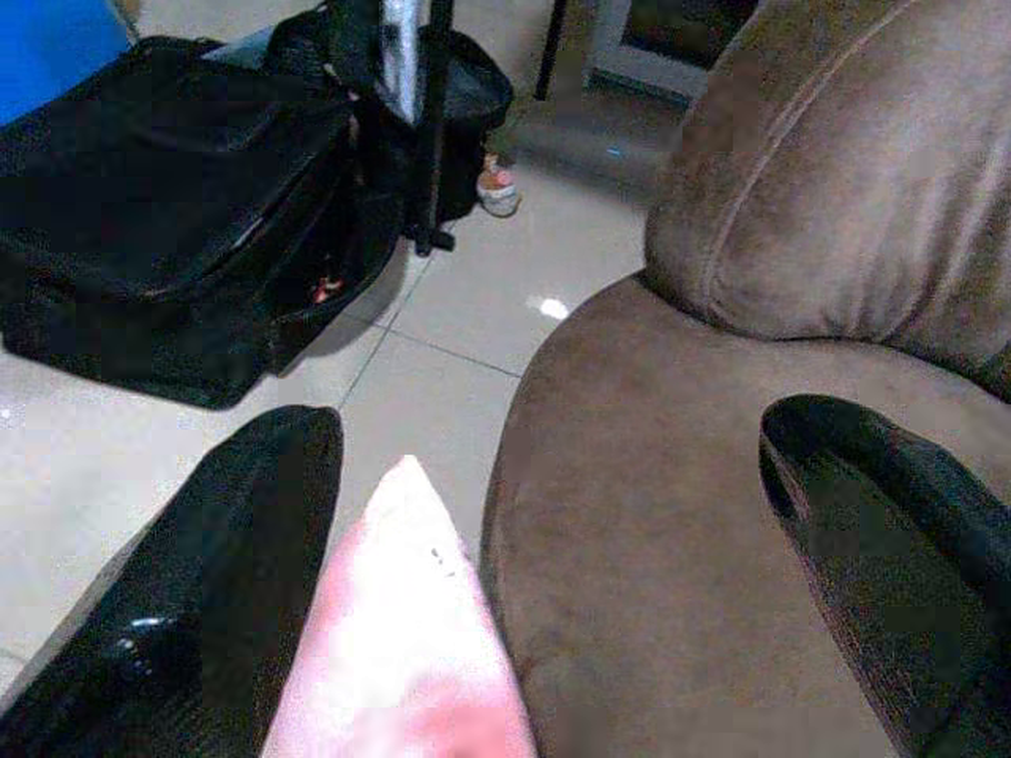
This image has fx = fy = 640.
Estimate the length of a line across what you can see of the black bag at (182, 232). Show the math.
Physical span ≈ 50.0 cm
Edges: (132, 388), (236, 66)
Span in pixels = sqrt((236 - 132)^2 + (388 - 66)^2) = 338 px
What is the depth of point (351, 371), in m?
0.935
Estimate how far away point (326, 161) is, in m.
0.879
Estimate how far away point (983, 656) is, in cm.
6.1
